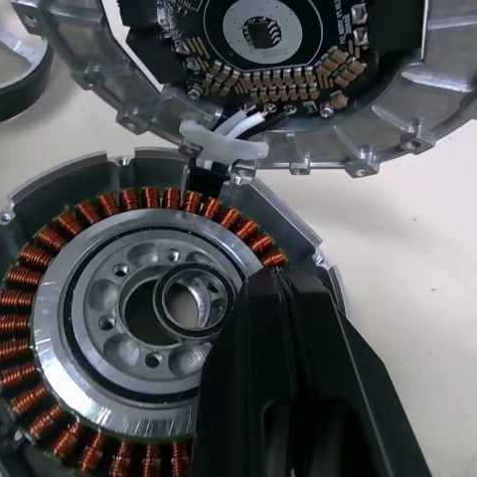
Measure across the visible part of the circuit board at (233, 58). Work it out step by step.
Real size ≈ 5.3 cm
Opposite edges: (141, 58), (378, 58)
Size in pixels = 378 - 141 = 237 px
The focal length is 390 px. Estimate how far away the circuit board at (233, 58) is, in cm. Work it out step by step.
Distance = focal length * real size / size in pixels = 390 * 5.3 / 237 = 8.7 cm
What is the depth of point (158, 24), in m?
0.084
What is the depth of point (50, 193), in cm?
11.1
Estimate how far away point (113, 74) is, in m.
0.094
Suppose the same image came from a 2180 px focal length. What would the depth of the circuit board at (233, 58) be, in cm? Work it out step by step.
Distance = focal length * real size / size in pixels = 2180 * 5.3 / 237 = 48.8 cm
